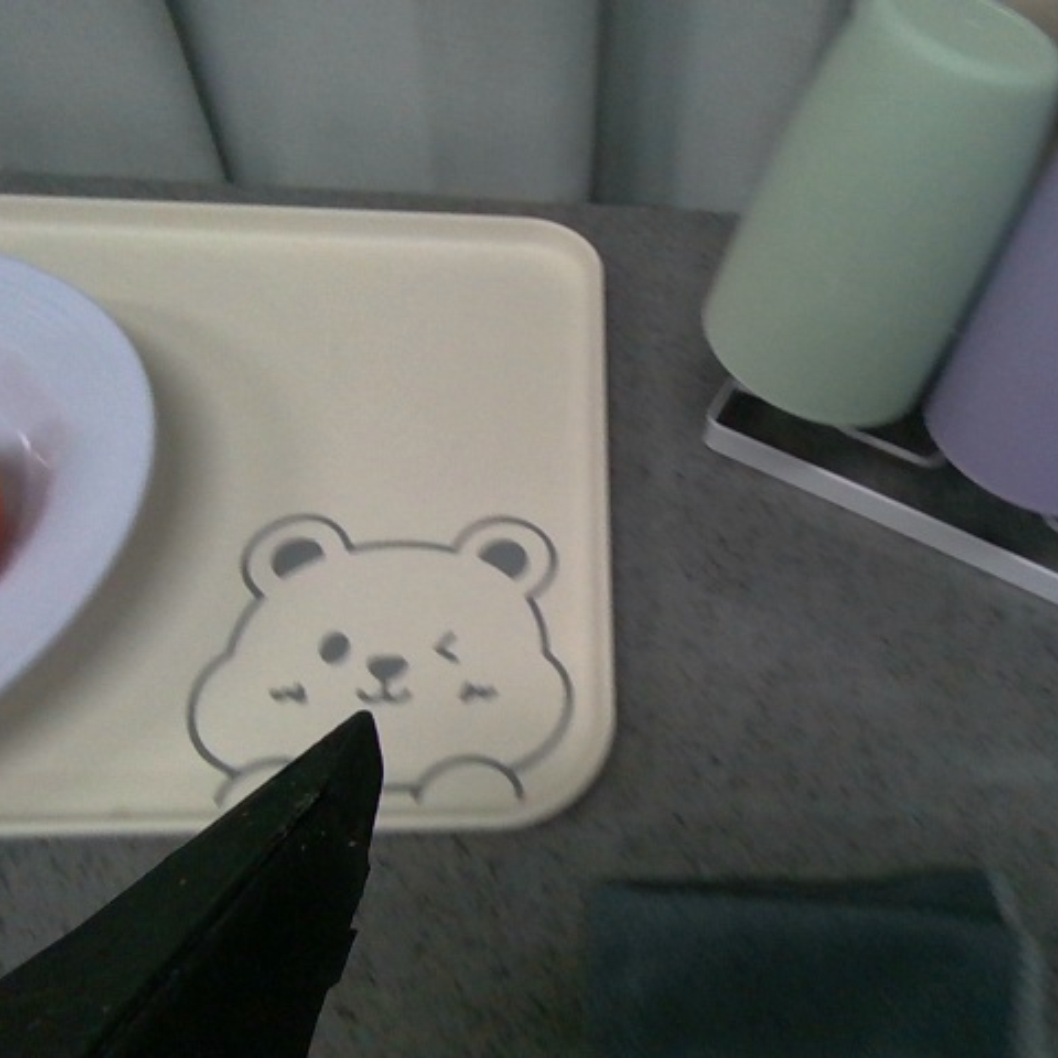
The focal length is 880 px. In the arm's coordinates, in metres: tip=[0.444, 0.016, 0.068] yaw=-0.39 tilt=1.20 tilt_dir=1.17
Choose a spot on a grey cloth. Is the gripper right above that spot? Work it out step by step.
Grey cloth: at (909, 964)
Going straight down, the gripper lands at: (647, 1015)
Error right in the image: about 0.069 m
Error up in the image: about 0.012 m
Image right, in the arm's axes = (cos(yaw), sin(yaw)) = (cos(-0.39), sin(-0.39)) = (0.925, -0.380)
Image up, in the arm's axes = (-sin(yaw), cos(yaw)) = (0.380, 0.925)
Move = error right * image right + error up * image up = 0.069 * (0.925, -0.380) + 0.012 * (0.380, 0.925) = (0.068, -0.015) m
Target = tip + move = (0.444, 0.016) + (0.068, -0.015) = (0.512, 0.001) m
Distance to move = sqrt(0.068^2 + (-0.015)^2) = 0.070 m
Lined up (within 0.02 m)? 0.070 >= 0.02, so no
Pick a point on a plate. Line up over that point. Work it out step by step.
Plate: at (42, 373)
Going straight down, the gripper lands at: (647, 1015)
Error right in the image: about -0.218 m
Error up in the image: about 0.191 m
Image right, in the arm's axes = (cos(yaw), sin(yaw)) = (cos(-0.39), sin(-0.39)) = (0.925, -0.380)
Image up, in the arm's axes = (-sin(yaw), cos(yaw)) = (0.380, 0.925)
Move = error right * image right + error up * image up = -0.218 * (0.925, -0.380) + 0.191 * (0.380, 0.925) = (-0.129, 0.260) m
Target = tip + move = (0.444, 0.016) + (-0.129, 0.260) = (0.315, 0.276) m
Distance to move = sqrt((-0.129)^2 + 0.260^2) = 0.290 m
Lined up before moving (within 0.02 m)? 0.290 >= 0.02, so no
